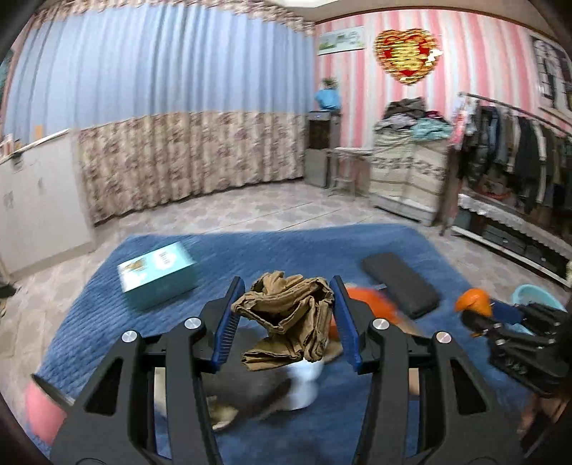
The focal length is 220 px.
Relative to the camera, the spot at pixel (227, 148) sits at a depth of 238 centimetres.
The photo places the spot at pixel (425, 309) at a depth of 25 centimetres.
Measured from the camera, the spot at pixel (102, 156) is 144 centimetres away.
Measured point to point, the spot at pixel (425, 309) and the spot at pixel (255, 131) are 264 centimetres apart.
